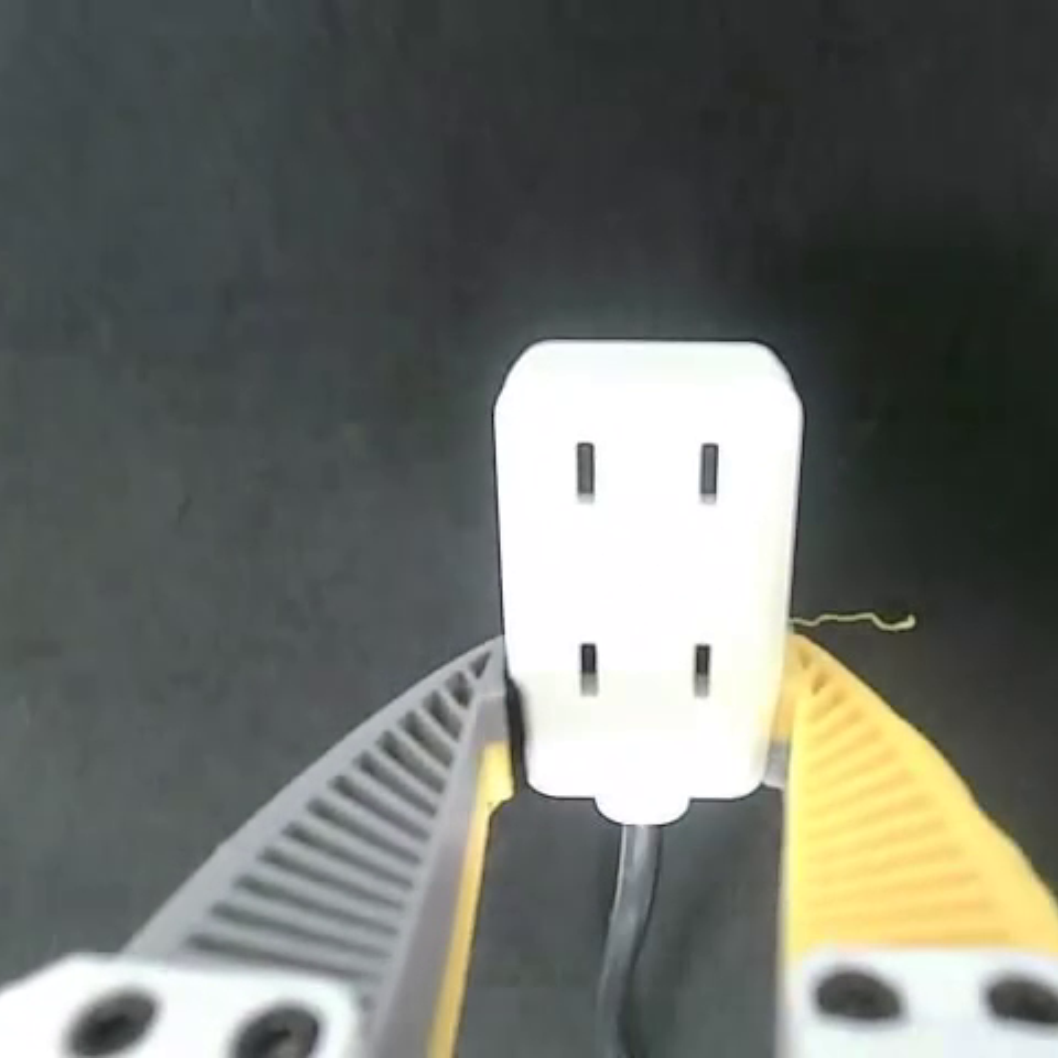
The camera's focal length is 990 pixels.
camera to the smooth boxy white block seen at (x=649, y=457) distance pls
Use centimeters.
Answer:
About 11.0 cm
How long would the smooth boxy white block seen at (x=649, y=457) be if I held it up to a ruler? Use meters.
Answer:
About 0.061 m
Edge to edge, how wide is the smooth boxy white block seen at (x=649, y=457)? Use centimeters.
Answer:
About 3.4 cm
